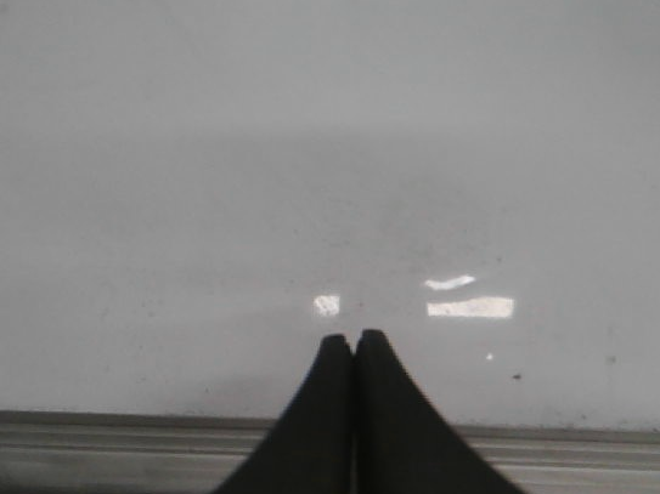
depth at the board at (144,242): 17.1 cm
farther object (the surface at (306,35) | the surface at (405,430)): the surface at (306,35)
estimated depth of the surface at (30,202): 17.3 cm
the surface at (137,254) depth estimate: 17.1 cm
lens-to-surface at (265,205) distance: 16.9 cm
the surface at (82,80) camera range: 17.3 cm
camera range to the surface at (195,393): 17.0 cm
